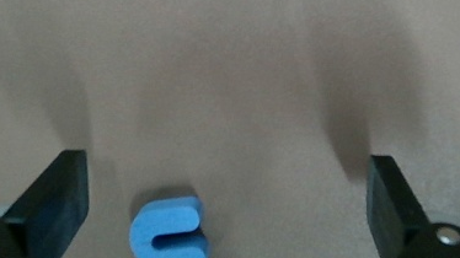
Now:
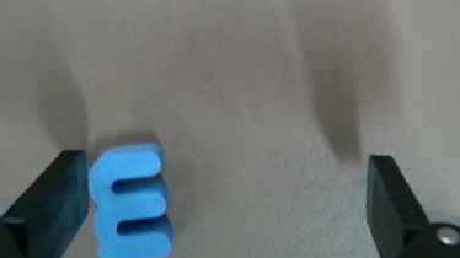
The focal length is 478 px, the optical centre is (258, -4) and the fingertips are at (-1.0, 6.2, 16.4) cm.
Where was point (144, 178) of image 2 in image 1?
[184, 233]
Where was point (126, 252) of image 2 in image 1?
out of view
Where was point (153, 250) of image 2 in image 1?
out of view
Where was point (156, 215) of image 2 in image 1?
out of view
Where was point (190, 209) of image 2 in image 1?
out of view
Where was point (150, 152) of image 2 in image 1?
[189, 207]
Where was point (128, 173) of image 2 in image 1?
[168, 229]
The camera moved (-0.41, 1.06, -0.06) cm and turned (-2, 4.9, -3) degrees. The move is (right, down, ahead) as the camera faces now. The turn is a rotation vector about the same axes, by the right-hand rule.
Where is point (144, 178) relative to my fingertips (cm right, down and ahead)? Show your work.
Match in image 1: (184, 233)
Lens distortion: small
With the camera's turn undone = (184, 233) rotated by (2, -4.9, 3) degrees = (131, 211)
Shift in y = 211 - 178 = 33 px
Pixels from centre = 211 - (-4) = 215 px
Depth = (focal length * move down - pixels from centre * move ahead) / shift = (478 * 1.06 - 215 * (-0.06)) / 33 = (506.68 - (-12.9)) / 33 = 519.58 / 33 = 15.7 cm
Right of the camera = (x - centre x) * depth / focal length = (144 - 258) * 15.7 / 478 = -3.7 cm
Down from the camera = (y - centre y) * depth / focal length = (178 - (-4)) * 15.7 / 478 = 6.0 cm
From the fingertips = (right, down, depth) - fingertips = (-3.7, 6.0, 15.7) - (-1.0, 6.2, 16.4) = (-2.7, -0.2, -0.7) cm
Between the fingers? maybe
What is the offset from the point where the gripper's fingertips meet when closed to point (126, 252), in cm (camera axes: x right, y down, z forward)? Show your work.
Match in image 1: out of view, so can't triangulate
Depth: about 15.5 cm
Right of the camera = (x - centre x) * depth / focal length = (126 - 258) * 15.5 / 478 = -4.3 cm
Down from the camera = (y - centre y) * depth / focal length = (252 - (-4)) * 15.5 / 478 = 8.3 cm
From the fingertips = (right, down, depth) - fingertips = (-4.3, 8.3, 15.5) - (-1.0, 6.2, 16.4) = (-3.3, 2.1, -0.9) cm
Between the fingers? no
